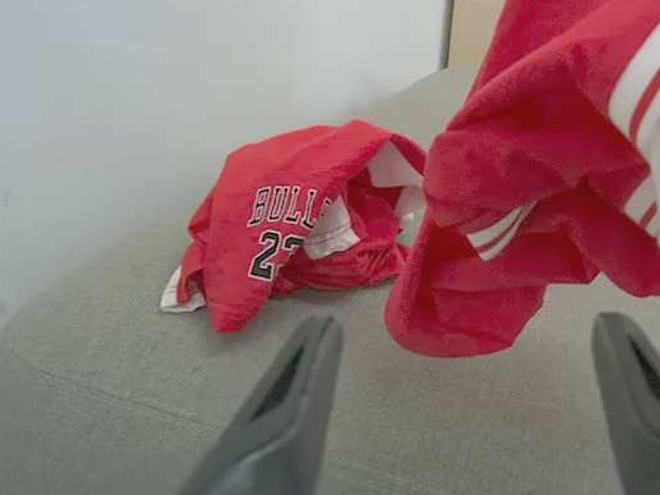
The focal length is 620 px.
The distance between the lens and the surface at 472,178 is 8.8 inches.
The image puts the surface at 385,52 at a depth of 50.5 inches.
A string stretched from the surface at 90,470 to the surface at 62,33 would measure 15.9 inches.
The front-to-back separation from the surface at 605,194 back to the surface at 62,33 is 16.1 inches.
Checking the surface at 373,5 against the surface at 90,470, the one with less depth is the surface at 90,470.
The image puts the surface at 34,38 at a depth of 23.5 inches.
